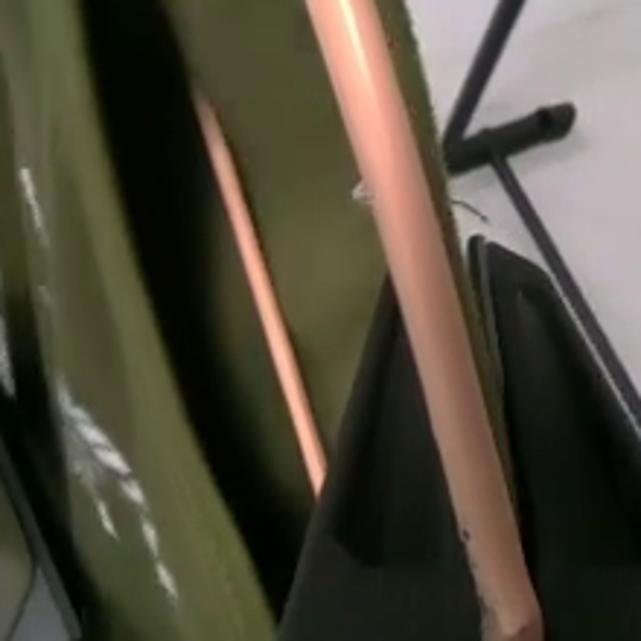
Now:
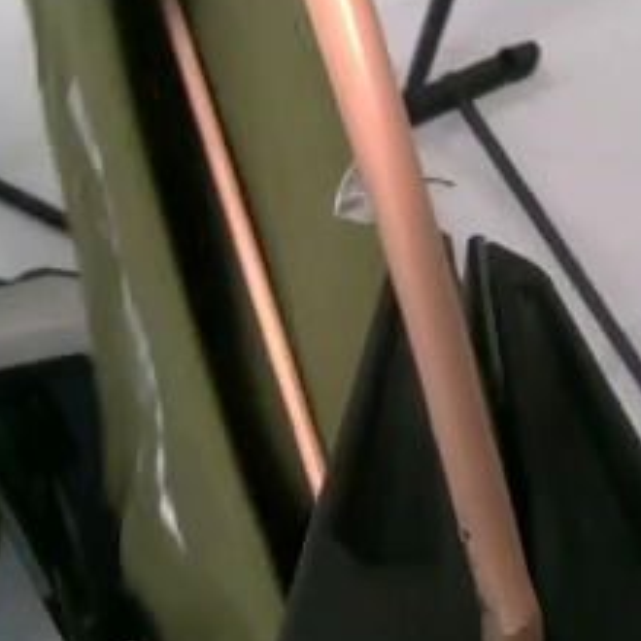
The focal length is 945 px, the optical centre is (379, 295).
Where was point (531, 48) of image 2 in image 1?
[568, 109]
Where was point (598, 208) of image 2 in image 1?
[624, 273]
